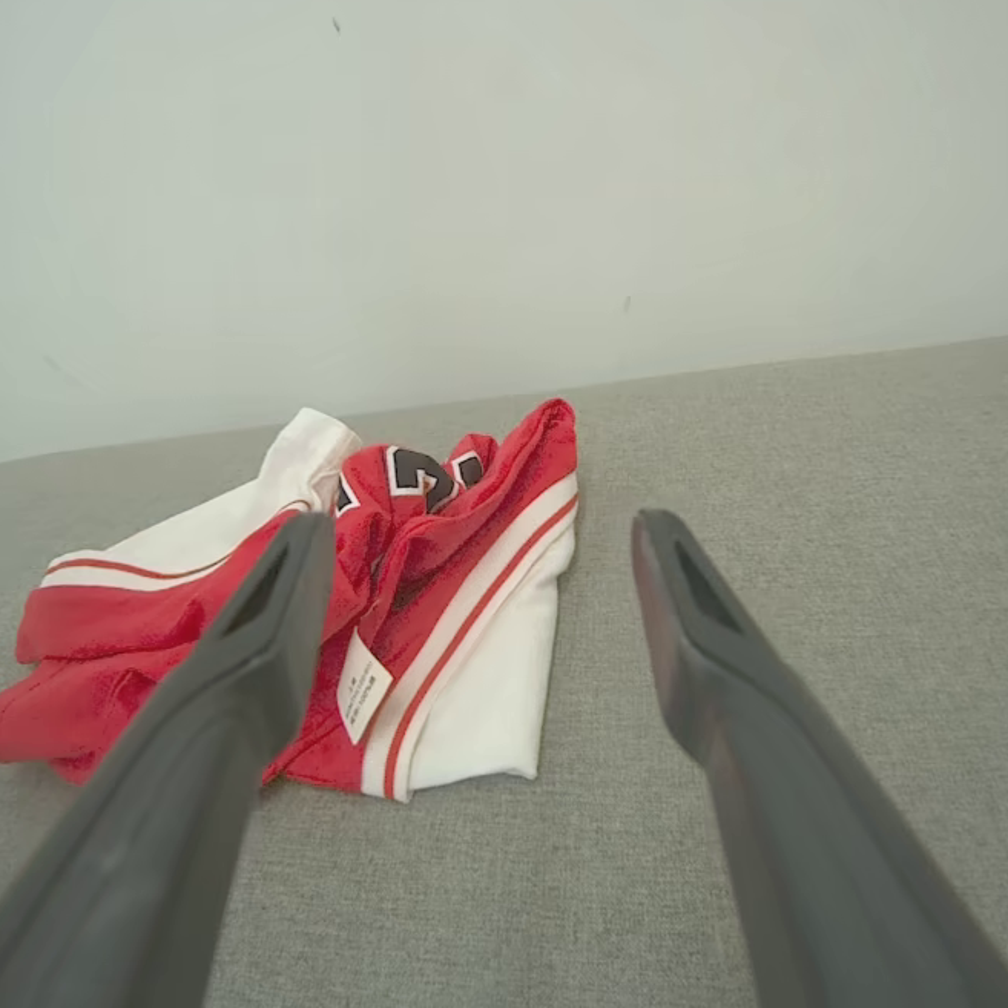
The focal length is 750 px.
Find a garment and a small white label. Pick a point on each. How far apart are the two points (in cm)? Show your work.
Garment: pixel (456, 530), depth ~ 27.1 cm
Small white label: pixel (367, 680), depth ~ 23.7 cm
Difference across the image ~ 5.1 cm
Depth difference = 27.1 - 23.7 = 3.4 cm
Straight-line distance = sqrt(difference across the image**2 + depth difference**2) = sqrt(5.1**2 + 3.4**2) = 6.1 cm
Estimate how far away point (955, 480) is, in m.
0.308
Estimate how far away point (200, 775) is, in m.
0.067
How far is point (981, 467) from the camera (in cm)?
31.1
